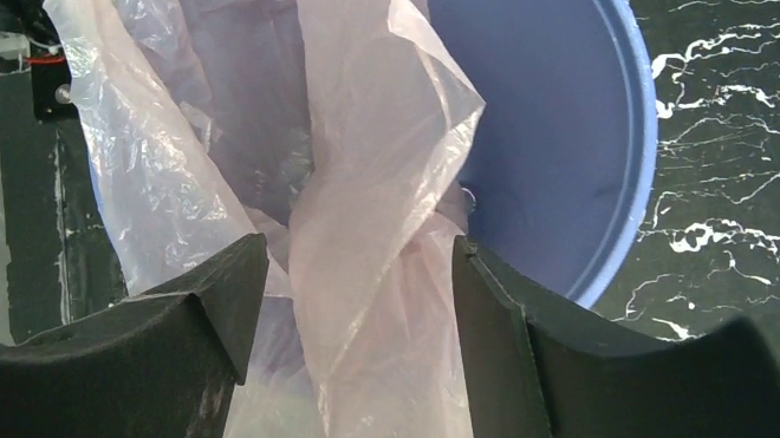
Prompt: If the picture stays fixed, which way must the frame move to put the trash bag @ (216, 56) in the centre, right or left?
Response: left

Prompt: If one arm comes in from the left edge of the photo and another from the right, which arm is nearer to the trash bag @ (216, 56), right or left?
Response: left

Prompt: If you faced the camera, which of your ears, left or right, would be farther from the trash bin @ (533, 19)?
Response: right

